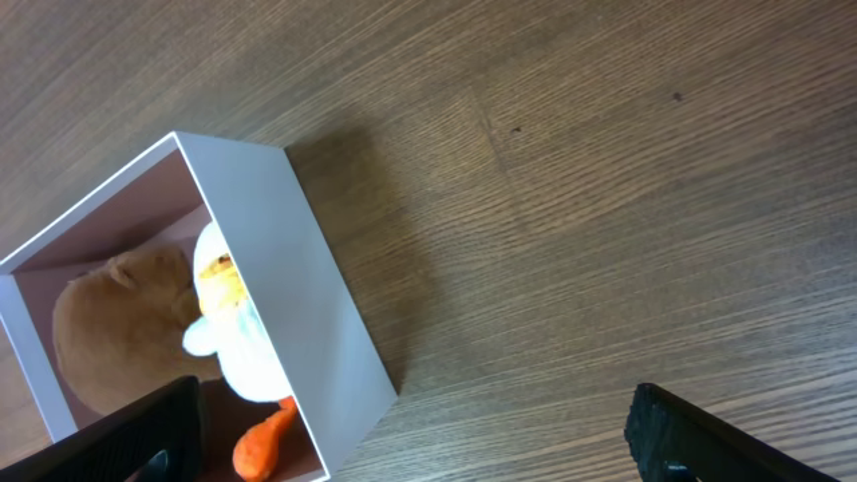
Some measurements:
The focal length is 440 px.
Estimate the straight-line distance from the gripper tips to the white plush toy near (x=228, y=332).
Distance is 18.8 cm.
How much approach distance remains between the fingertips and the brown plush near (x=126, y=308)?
About 15.7 cm, forward only.
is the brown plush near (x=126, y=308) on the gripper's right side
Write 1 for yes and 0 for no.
0
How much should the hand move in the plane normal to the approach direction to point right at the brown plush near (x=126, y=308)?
It's 19.0 cm left and 8.2 cm down.
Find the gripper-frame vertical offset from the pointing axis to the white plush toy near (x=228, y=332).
It's 7.9 cm down.
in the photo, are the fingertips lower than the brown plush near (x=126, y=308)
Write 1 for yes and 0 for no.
1.
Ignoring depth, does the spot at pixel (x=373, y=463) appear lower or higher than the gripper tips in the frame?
In the frame, the spot at pixel (x=373, y=463) appears lower than the gripper tips.
